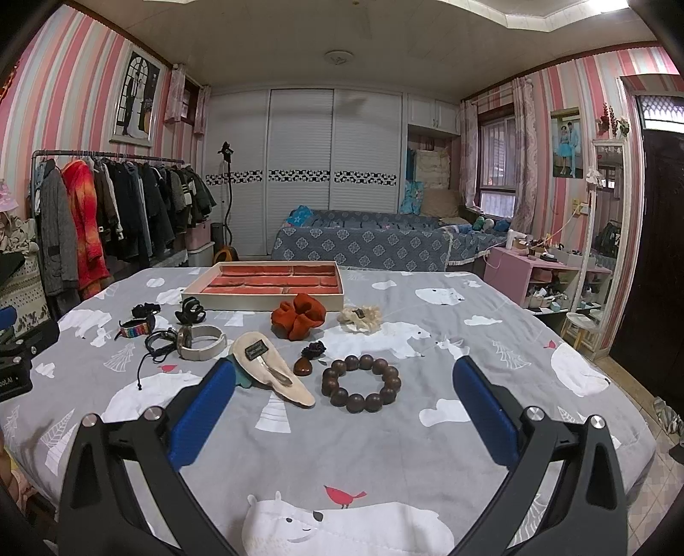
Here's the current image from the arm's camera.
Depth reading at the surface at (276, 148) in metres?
Roughly 3.35 m.

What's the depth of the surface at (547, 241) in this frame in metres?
About 1.78 m.

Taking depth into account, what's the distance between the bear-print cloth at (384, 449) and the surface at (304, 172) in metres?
3.77 m or so.

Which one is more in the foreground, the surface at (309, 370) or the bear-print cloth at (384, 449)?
Going with the bear-print cloth at (384, 449).

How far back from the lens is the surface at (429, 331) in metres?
The camera is 0.42 m from the surface at (429, 331).

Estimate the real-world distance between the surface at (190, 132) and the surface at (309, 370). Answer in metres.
Approximately 3.93 m.

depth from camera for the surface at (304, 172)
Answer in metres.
Roughly 3.51 m from the viewpoint.

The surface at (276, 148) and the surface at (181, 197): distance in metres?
approx 1.82 m

